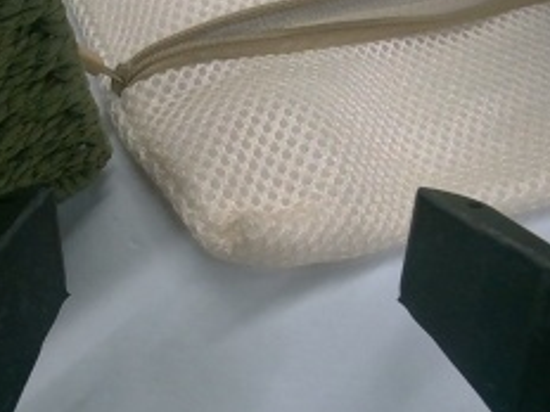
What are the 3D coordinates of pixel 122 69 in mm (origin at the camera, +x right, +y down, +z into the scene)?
(-47, -42, 156)

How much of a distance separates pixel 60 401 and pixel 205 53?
11.0cm

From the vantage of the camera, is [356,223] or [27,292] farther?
[356,223]

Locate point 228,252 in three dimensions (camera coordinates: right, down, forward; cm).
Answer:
(-1.2, 1.2, 13.0)

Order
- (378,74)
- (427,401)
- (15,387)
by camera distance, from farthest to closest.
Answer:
(378,74), (427,401), (15,387)

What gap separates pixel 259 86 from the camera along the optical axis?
15.9 cm

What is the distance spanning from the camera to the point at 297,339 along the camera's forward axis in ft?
0.44

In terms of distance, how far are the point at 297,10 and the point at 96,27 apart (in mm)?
70

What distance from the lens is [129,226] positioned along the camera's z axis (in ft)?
0.47

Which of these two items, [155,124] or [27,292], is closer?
[27,292]

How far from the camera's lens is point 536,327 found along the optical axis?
0.08 m

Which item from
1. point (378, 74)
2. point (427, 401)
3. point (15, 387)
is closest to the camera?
point (15, 387)

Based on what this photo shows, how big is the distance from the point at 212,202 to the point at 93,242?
1.40 inches

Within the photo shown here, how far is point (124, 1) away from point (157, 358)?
12.4 cm

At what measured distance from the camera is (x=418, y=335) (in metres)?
0.14

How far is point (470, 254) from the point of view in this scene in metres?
0.09

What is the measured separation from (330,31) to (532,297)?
0.12m

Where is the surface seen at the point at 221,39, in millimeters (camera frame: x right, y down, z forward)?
(-17, -53, 165)

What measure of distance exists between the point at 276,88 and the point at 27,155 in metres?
0.07

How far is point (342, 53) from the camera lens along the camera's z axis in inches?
7.10

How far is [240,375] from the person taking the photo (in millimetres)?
126

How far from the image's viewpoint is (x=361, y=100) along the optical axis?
0.17 meters
